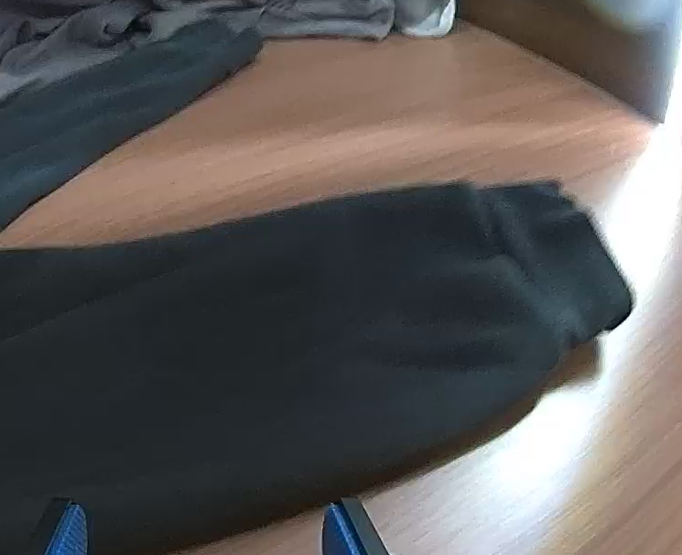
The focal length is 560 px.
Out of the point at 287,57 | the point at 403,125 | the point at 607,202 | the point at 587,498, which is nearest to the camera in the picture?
the point at 587,498

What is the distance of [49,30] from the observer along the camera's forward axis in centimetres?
46.0

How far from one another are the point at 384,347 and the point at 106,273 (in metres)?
0.12

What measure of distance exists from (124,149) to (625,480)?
346mm

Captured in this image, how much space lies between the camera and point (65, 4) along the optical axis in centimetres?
45.0

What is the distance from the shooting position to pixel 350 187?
0.32m

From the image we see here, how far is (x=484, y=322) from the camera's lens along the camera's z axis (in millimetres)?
214

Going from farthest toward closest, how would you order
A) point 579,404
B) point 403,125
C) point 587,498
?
1. point 403,125
2. point 579,404
3. point 587,498

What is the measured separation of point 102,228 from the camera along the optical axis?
29.4 centimetres

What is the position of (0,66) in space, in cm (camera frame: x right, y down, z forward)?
(-30.5, -21.4, 44.2)

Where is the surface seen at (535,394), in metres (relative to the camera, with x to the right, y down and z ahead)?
(0.080, 0.044, 0.217)

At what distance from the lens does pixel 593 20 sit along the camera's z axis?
1.334 feet

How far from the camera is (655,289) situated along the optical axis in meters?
0.26

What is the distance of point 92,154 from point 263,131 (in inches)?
4.54

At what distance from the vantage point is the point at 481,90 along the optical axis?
1.353ft

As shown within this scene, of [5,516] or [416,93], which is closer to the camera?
[5,516]

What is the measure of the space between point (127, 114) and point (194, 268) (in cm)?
20.3

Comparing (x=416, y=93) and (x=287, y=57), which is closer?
(x=416, y=93)

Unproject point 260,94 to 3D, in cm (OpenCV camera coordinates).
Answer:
(-5.4, -13.7, 40.6)

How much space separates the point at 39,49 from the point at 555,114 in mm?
450

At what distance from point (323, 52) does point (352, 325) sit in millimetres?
333

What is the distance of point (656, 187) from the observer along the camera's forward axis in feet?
1.08

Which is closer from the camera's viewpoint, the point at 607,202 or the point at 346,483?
the point at 346,483
